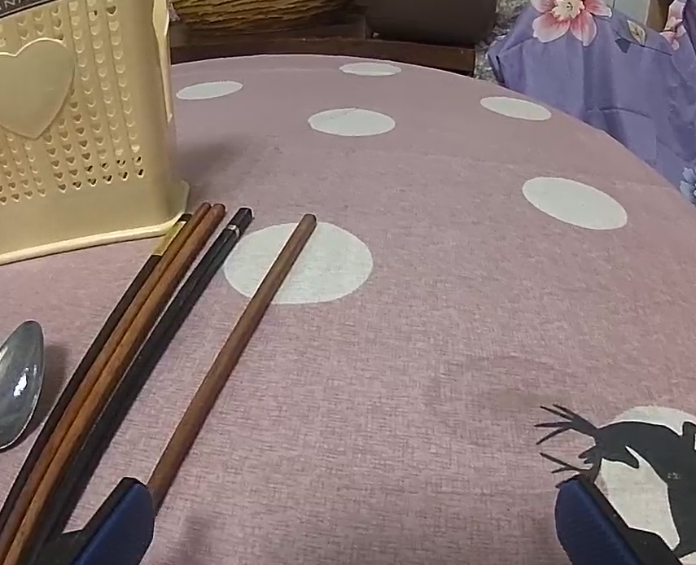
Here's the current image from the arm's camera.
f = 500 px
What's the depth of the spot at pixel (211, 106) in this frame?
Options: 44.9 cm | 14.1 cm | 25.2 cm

44.9 cm

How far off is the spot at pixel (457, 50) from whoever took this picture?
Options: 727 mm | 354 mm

727 mm

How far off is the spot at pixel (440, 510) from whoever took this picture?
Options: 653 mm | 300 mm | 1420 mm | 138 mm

138 mm

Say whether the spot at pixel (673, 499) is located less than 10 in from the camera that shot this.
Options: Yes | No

Yes

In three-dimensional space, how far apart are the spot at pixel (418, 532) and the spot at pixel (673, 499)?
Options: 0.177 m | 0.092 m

0.092 m

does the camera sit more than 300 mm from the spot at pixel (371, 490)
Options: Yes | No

No

